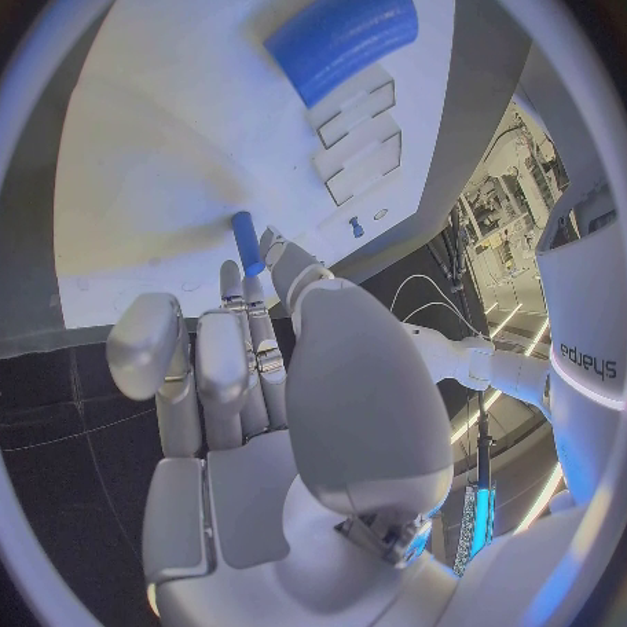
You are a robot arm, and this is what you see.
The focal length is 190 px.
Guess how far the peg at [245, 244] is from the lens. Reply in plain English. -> It's roughly 121 mm from the lens.
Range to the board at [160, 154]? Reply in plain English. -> About 64 mm.
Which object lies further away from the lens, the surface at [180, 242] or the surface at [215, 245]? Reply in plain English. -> the surface at [215, 245]
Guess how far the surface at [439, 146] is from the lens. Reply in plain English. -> 156 mm.
